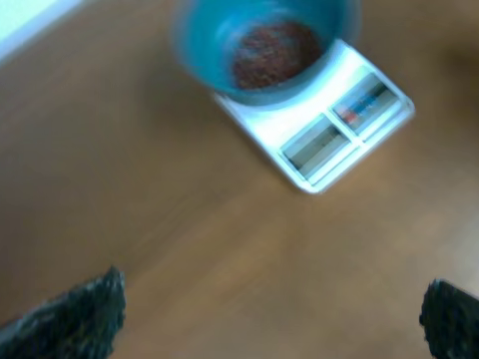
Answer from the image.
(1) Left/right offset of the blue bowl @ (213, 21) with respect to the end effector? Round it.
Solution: left by 7 centimetres
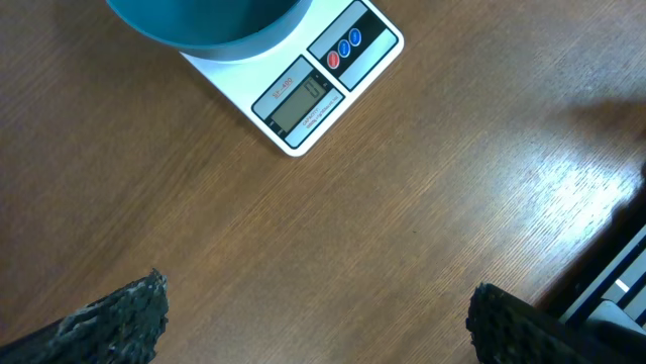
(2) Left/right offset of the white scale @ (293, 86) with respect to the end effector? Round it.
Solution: left by 3 centimetres
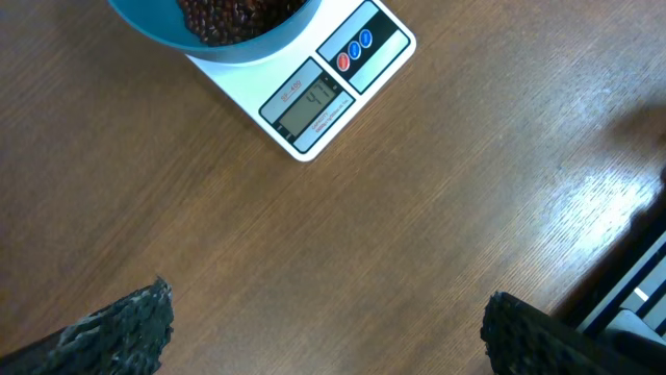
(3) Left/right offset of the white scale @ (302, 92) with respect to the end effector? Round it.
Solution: left by 3 centimetres
